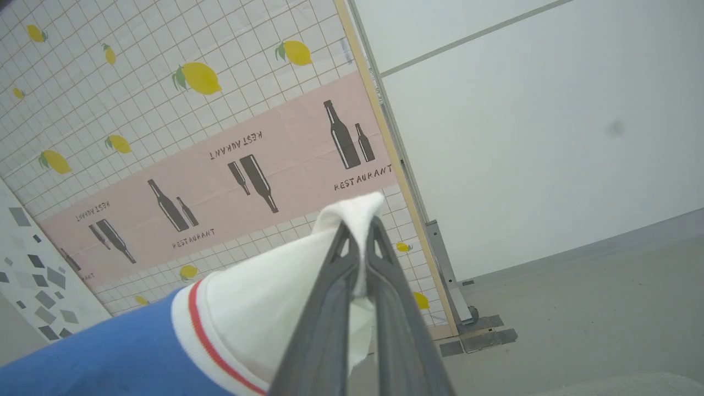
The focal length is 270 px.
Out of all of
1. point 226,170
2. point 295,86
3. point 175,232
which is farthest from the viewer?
point 175,232

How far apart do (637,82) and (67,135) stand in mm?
1805

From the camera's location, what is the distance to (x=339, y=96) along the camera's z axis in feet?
2.279

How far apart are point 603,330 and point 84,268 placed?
1852mm

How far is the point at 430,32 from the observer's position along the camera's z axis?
0.765m

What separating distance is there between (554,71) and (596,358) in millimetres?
820

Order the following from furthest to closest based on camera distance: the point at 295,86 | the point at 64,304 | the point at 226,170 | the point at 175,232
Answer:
the point at 64,304, the point at 175,232, the point at 226,170, the point at 295,86

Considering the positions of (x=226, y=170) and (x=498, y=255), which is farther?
(x=498, y=255)

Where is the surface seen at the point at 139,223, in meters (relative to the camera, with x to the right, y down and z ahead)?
(-0.749, 0.093, 0.925)

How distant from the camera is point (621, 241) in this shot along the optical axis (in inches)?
37.13

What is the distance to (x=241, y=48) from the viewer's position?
69.5cm

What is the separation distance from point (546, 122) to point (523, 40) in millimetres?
255

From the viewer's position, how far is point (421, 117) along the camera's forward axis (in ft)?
2.795

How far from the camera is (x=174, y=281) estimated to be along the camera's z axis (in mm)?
982

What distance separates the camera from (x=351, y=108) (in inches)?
27.62

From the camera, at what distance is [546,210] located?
922 mm

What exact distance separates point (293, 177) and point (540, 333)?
0.913 meters

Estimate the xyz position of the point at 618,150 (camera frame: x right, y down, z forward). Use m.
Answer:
(0.849, -0.146, 0.831)

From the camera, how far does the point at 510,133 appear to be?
2.770 ft

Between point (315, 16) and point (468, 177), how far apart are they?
66.2cm

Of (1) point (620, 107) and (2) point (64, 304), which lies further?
(2) point (64, 304)

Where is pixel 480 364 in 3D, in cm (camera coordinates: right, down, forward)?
(40.1, 52.7, 82.8)

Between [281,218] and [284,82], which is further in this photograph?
[281,218]
